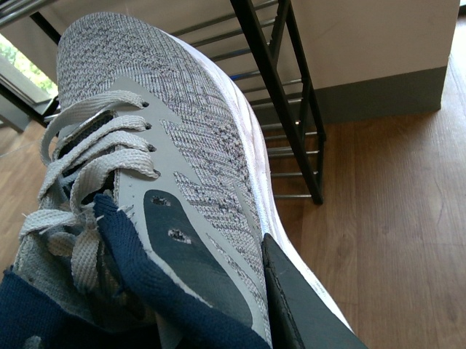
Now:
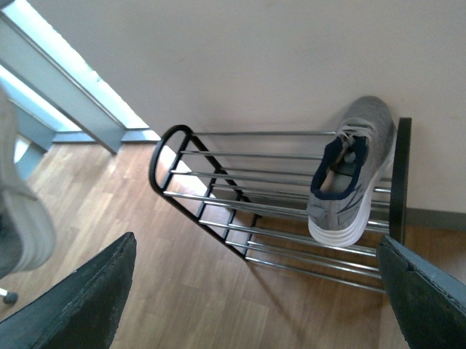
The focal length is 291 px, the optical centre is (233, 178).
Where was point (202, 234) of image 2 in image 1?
hidden
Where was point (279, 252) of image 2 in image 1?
hidden
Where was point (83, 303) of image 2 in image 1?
on the gripper
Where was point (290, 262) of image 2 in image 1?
hidden
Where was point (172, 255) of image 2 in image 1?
hidden
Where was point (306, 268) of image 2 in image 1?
hidden
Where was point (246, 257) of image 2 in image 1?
hidden
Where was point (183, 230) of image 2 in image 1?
hidden
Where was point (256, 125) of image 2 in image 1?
hidden
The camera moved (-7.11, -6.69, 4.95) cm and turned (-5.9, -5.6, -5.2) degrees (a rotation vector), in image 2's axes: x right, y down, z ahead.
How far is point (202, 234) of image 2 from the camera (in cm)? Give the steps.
Match in image 1: hidden, so can't triangulate
Depth by eye ≈ 116.4 cm
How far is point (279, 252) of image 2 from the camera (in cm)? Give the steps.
Match in image 1: hidden, so can't triangulate
Depth by eye ≈ 96.2 cm
